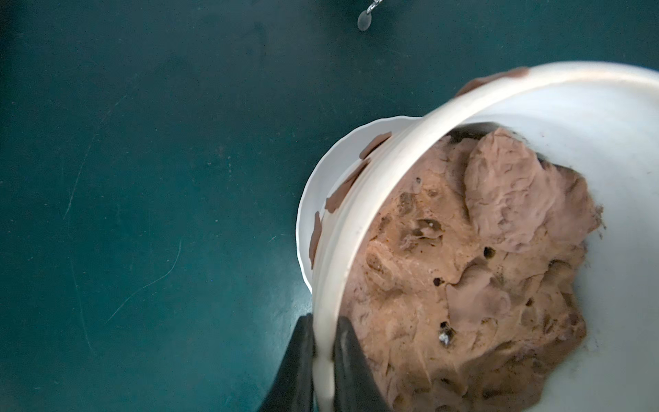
- measured depth of point <71, 188> (cm): 22
- real distance point <239, 67> to point <145, 346> (cm): 29
- distance from camera to point <441, 58> (cm): 24
